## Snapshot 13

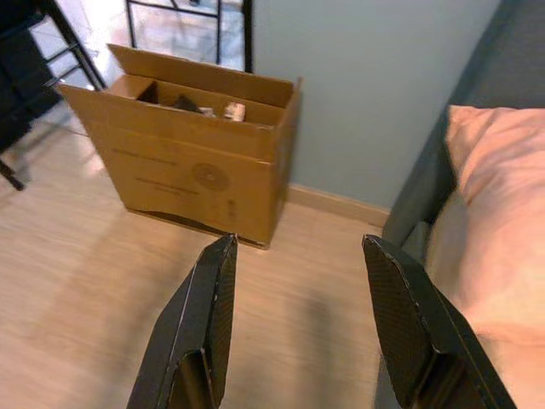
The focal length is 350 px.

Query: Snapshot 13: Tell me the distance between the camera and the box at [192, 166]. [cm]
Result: 71.5 cm
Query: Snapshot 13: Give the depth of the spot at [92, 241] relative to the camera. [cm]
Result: 89.0 cm
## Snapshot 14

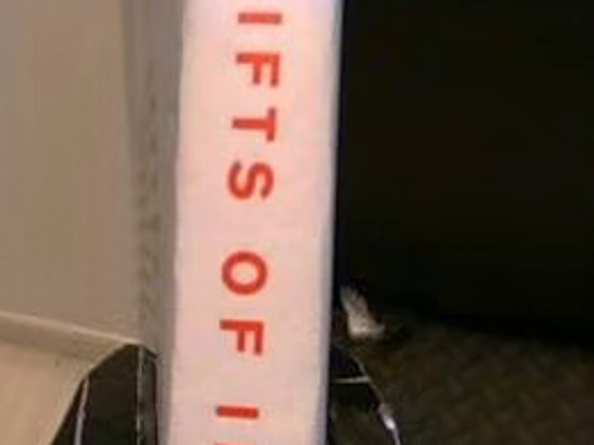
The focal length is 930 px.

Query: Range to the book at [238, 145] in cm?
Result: 6.9 cm
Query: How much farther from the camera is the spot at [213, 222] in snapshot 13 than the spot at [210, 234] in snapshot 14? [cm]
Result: 79.0 cm
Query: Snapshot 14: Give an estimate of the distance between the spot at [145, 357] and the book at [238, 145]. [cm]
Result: 2.5 cm
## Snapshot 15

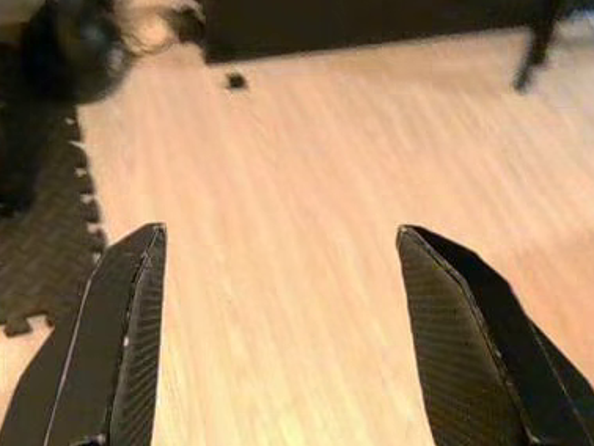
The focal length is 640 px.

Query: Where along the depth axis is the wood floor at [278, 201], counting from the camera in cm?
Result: 93.7 cm
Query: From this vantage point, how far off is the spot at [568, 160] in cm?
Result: 106.9 cm
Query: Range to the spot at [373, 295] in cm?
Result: 86.9 cm
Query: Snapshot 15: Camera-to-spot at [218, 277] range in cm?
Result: 85.5 cm
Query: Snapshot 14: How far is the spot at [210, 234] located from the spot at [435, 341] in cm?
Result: 90.0 cm
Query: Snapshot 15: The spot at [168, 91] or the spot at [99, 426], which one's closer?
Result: the spot at [99, 426]
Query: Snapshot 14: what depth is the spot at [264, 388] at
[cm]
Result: 6.8 cm
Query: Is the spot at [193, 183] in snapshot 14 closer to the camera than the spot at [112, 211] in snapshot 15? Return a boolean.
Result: true
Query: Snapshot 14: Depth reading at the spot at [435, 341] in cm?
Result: 94.9 cm
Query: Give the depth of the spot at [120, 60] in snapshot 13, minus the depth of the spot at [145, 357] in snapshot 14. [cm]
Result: 69.9 cm
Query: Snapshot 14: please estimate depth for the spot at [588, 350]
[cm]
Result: 95.6 cm
